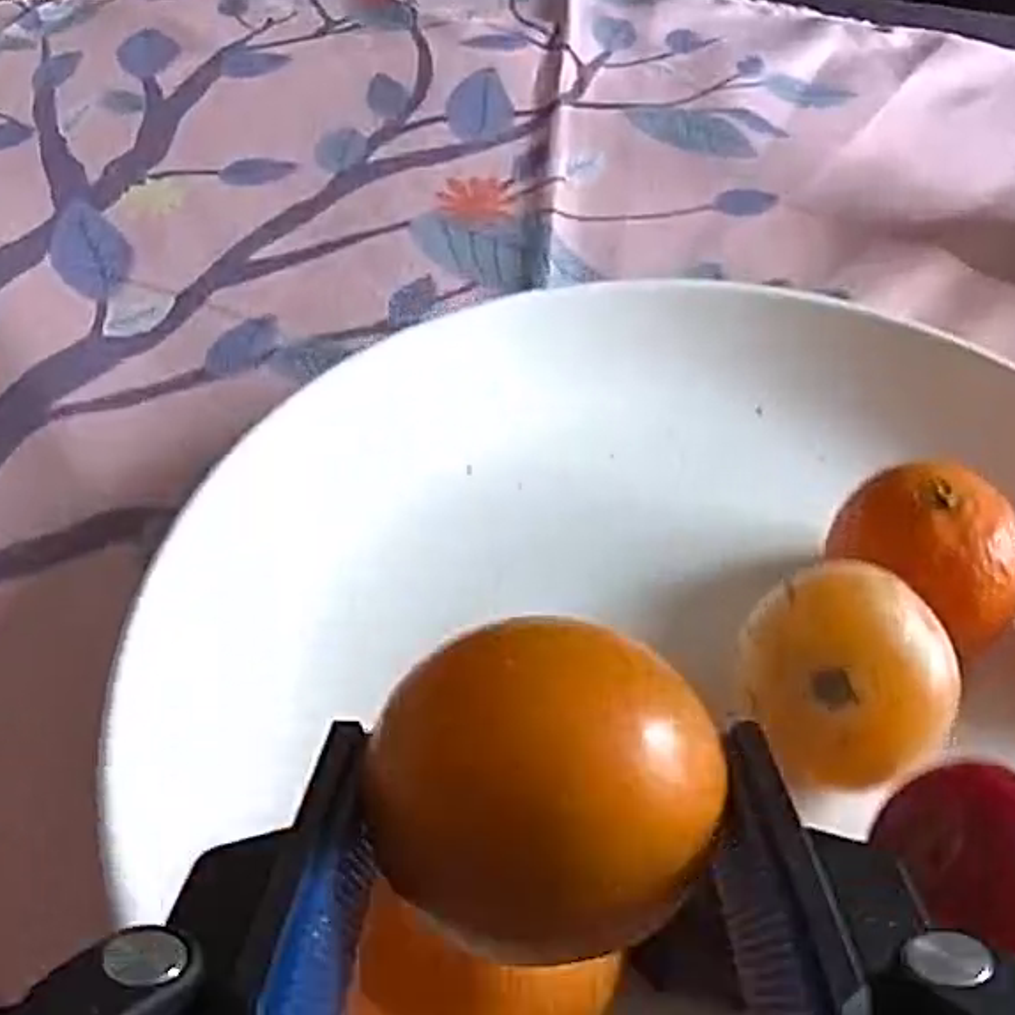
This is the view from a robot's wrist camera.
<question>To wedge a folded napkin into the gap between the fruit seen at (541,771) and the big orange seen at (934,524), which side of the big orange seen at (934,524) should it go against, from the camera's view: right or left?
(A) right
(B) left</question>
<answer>B</answer>
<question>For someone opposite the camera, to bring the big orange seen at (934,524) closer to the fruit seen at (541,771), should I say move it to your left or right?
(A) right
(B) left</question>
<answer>A</answer>
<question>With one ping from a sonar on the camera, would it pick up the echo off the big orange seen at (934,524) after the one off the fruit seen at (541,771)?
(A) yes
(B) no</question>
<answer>A</answer>
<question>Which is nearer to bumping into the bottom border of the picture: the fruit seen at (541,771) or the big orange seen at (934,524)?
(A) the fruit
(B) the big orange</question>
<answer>A</answer>
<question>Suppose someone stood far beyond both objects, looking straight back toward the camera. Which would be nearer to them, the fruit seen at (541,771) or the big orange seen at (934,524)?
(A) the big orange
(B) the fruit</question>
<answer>A</answer>
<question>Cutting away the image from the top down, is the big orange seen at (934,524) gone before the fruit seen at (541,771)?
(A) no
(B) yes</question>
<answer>B</answer>
